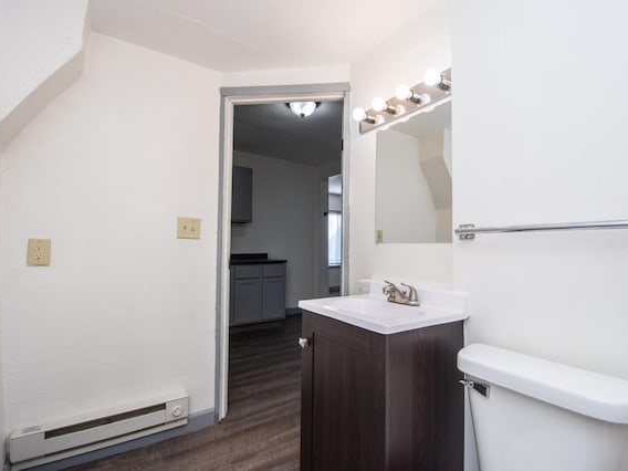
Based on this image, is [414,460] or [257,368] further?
[257,368]

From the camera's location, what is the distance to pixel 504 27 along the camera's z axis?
100 centimetres

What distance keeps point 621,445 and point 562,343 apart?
0.86 ft

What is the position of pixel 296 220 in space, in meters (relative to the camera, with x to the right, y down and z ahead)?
(-0.25, -0.23, 4.68)

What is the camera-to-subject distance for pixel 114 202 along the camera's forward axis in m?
1.59

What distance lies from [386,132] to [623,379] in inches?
50.9

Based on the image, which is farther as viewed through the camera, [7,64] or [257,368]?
[257,368]

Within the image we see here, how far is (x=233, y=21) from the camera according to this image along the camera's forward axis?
4.81ft

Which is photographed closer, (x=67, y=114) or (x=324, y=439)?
(x=324, y=439)

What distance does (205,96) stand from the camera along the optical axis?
6.10ft

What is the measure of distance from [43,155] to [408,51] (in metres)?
1.77

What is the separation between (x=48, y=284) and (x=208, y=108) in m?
1.23

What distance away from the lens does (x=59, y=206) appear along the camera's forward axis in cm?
147

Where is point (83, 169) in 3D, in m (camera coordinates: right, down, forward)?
(-1.12, -0.32, 1.52)

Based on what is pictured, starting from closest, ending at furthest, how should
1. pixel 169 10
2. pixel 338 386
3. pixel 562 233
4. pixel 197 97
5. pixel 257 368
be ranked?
pixel 562 233 → pixel 338 386 → pixel 169 10 → pixel 197 97 → pixel 257 368

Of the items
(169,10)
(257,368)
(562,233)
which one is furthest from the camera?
(257,368)

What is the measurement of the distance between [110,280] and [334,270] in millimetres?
4789

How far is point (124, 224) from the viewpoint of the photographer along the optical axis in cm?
161

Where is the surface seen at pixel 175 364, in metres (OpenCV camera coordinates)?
(-0.78, 0.73, 1.74)

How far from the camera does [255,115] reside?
293 centimetres

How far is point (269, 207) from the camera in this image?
4434 millimetres

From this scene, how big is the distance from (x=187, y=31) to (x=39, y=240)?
1.22 meters

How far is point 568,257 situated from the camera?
2.70 feet
